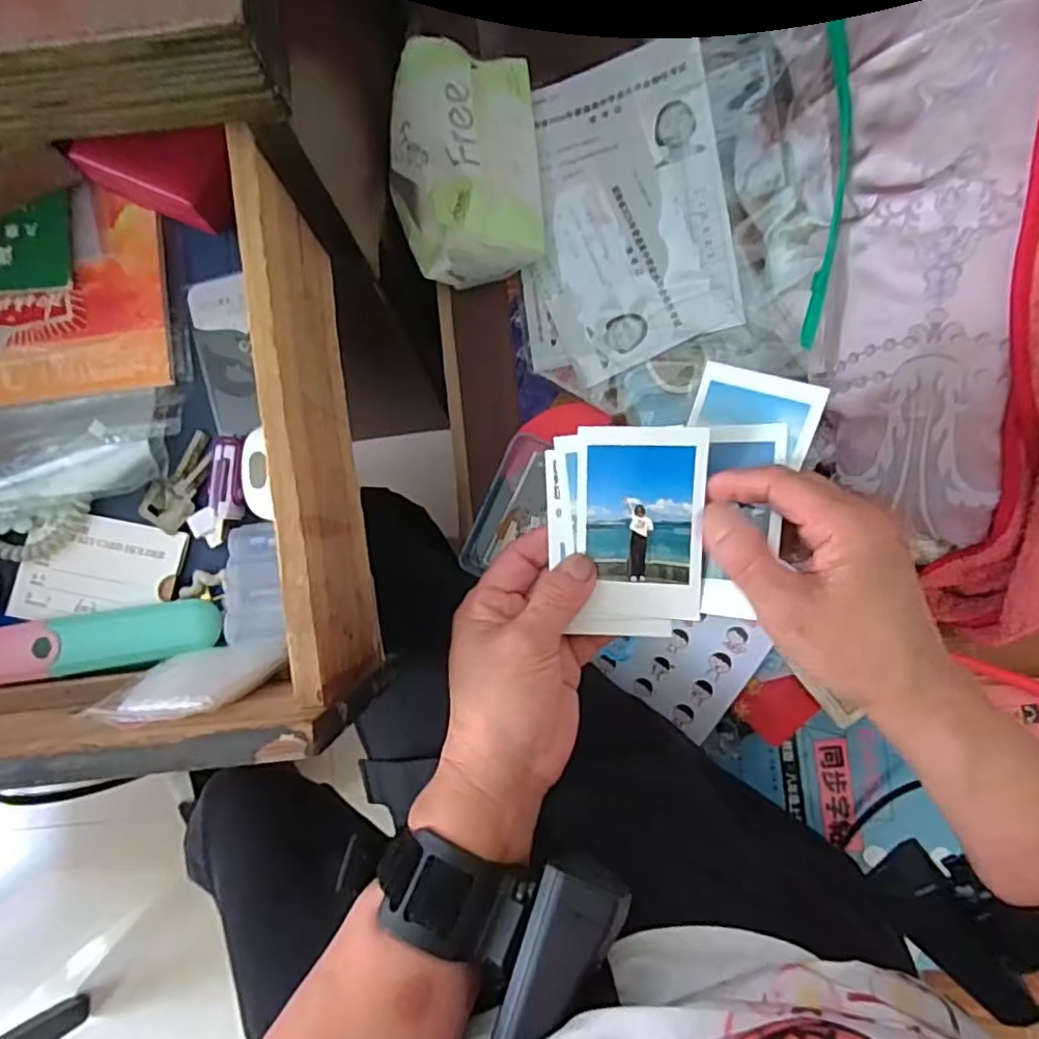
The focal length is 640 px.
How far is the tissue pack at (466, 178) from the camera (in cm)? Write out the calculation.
Edges: (443, 37), (466, 290)
Real size ≈ 17.6 cm
Size in the image = sqrt((466 - 443)^2 + (290 - 37)^2) = 254 px
Depth = focal length * real size / size in the image = 640 * 17.6 / 254 = 44.3 cm
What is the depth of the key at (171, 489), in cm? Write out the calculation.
Edges: (211, 439), (147, 522)
Real size ≈ 5.7 cm
Size in the image = sqrt((211 - 147)^2 + (522 - 439)^2) = 105 px
Depth = focal length * real size / size in the image = 640 * 5.7 / 105 = 34.7 cm
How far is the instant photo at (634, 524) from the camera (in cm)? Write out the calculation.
Edges: (642, 427), (642, 619)
Real size ≈ 8.5 cm
Size in the image = 619 - 427 = 192 px
Depth = focal length * real size / size in the image = 640 * 8.5 / 192 = 28.3 cm
